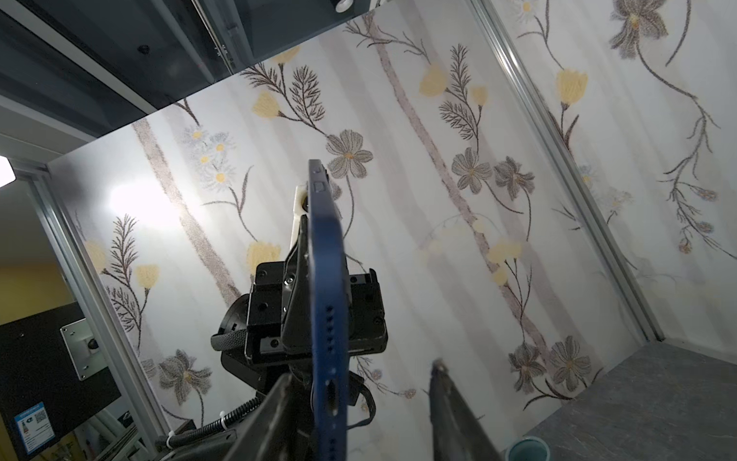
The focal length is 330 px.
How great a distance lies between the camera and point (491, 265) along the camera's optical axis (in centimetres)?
78.7

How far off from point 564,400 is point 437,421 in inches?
34.73

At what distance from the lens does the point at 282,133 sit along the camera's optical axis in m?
0.71

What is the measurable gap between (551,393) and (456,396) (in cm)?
87.0

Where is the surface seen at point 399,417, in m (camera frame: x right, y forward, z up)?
(0.067, 0.748, -0.378)

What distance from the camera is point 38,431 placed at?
0.61m

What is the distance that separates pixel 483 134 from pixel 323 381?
79.4cm

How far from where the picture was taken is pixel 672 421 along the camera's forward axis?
60.1cm

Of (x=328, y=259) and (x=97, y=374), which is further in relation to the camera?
(x=97, y=374)

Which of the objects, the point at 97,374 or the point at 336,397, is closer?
the point at 336,397

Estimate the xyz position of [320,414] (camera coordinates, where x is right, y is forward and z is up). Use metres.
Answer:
(-0.012, 0.085, -0.043)

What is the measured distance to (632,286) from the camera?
0.79m

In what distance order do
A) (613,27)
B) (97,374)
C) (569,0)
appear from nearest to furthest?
(613,27)
(569,0)
(97,374)

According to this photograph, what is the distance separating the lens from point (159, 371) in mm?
673

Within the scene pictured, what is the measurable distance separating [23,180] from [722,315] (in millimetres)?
1359

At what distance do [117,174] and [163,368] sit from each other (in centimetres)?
38.6

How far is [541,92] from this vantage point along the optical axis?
29.92 inches

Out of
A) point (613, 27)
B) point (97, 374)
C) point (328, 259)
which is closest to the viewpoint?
point (328, 259)

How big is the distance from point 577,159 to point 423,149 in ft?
1.17

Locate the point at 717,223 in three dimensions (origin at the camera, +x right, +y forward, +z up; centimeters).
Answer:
(60.6, 58.2, 1.2)

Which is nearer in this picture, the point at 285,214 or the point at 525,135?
the point at 285,214

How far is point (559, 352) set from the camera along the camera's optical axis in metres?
0.80

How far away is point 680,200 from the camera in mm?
616
